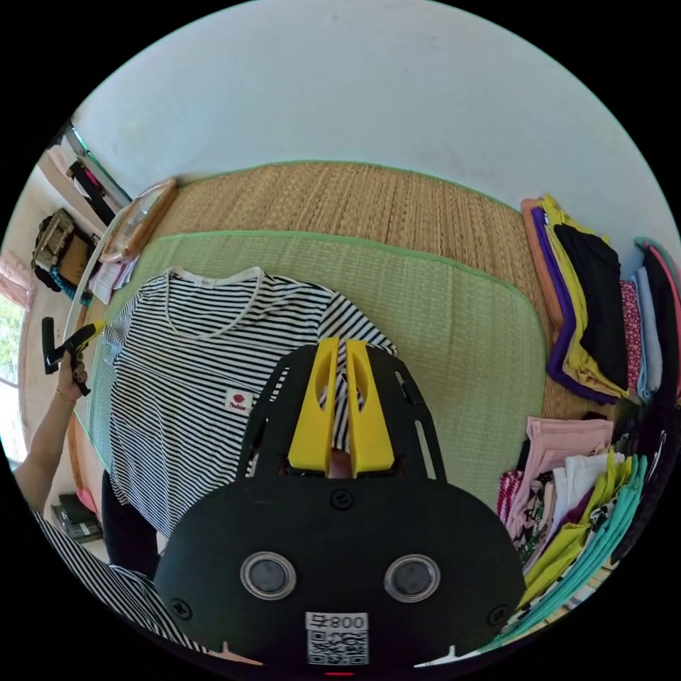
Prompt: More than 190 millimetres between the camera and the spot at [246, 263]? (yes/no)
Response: Yes

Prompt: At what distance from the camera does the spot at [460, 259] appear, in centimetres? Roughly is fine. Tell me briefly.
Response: The spot at [460, 259] sits 29 centimetres from the camera.

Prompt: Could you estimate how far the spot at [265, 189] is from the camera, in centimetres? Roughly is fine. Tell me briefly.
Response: The spot at [265, 189] sits 37 centimetres from the camera.

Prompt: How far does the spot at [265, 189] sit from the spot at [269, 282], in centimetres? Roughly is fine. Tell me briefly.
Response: The distance of the spot at [269, 282] from the spot at [265, 189] is about 29 centimetres.

